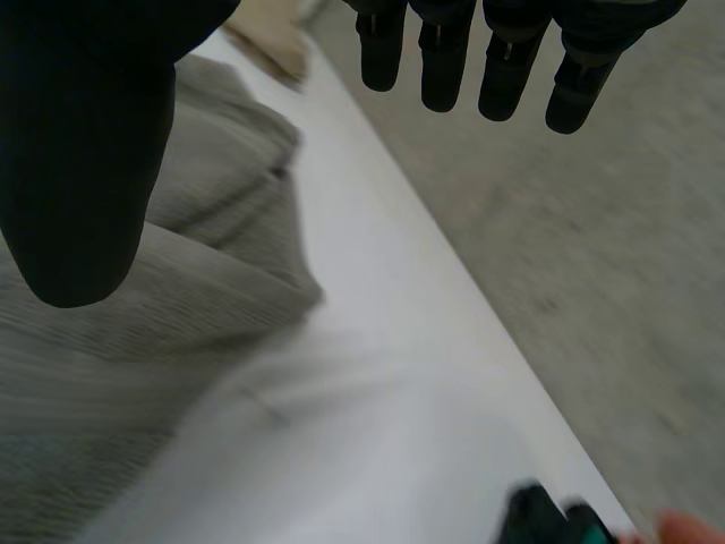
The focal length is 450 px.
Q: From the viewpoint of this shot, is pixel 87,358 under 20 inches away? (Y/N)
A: Y
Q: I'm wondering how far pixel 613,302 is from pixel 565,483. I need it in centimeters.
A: Just about 25 centimeters.
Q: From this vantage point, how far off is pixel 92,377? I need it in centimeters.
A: Maybe 21 centimeters.
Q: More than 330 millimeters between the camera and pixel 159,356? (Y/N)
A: N
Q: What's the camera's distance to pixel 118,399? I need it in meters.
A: It's roughly 0.21 meters from the lens.
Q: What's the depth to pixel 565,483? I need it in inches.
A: Somewhere near 20 inches.
